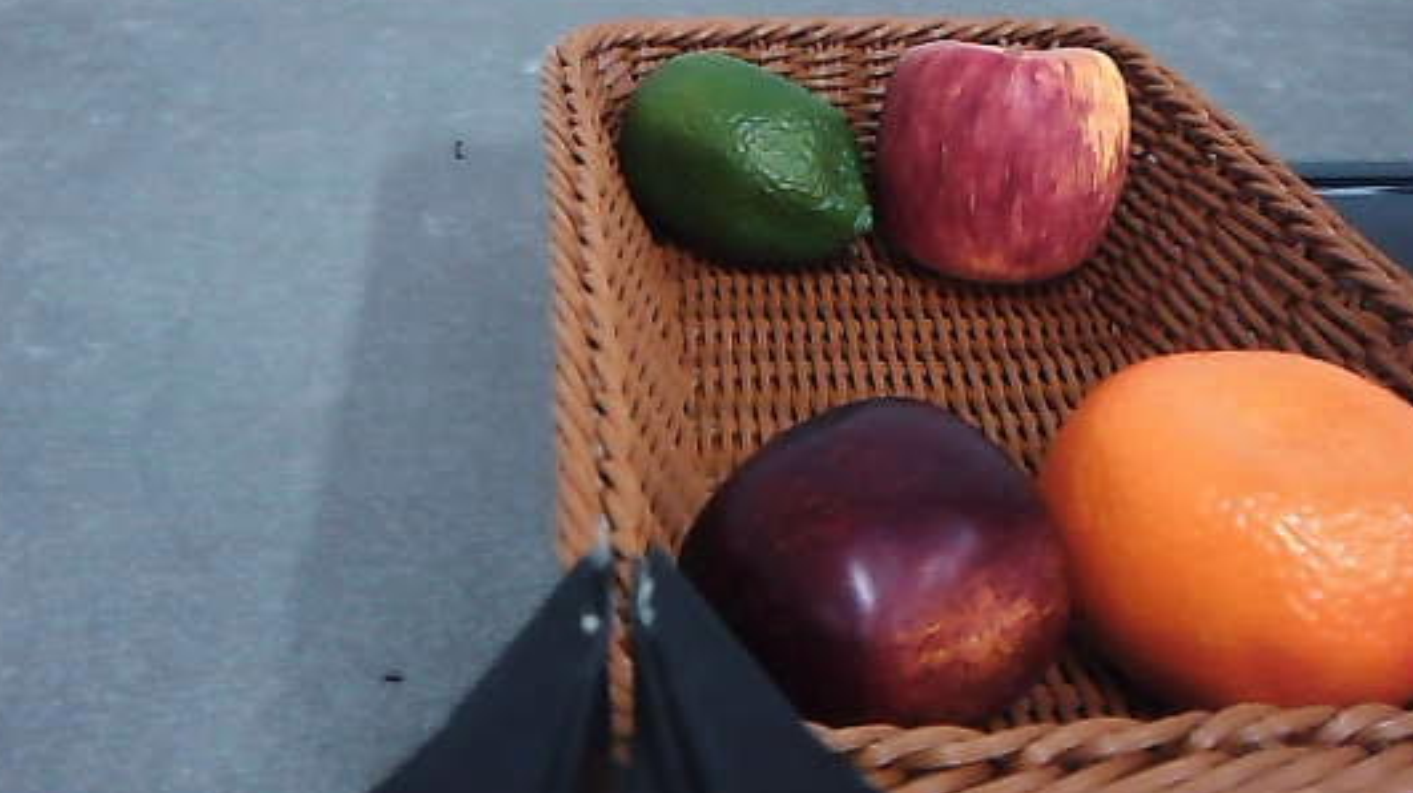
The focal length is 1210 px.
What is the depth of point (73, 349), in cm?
35.3
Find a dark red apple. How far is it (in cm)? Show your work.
Position in the image: (879, 554)
Endpoints: (780, 435), (1005, 701)
Apparent span = √((1005 - 780)² + (701 - 435)²) = 348 px
True span ≈ 5.8 cm
Distance = focal length · true span / apparent span = 1210 · 5.8 / 348 = 20.2 cm
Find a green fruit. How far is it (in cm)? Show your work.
Position in the image: (738, 160)
Endpoints: (630, 109), (868, 228)
Apparent span = √((868 - 630)² + (228 - 109)²) = 266 px
True span ≈ 8.1 cm
Distance = focal length · true span / apparent span = 1210 · 8.1 / 266 = 36.8 cm
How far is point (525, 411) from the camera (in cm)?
33.5
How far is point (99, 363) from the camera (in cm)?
34.8
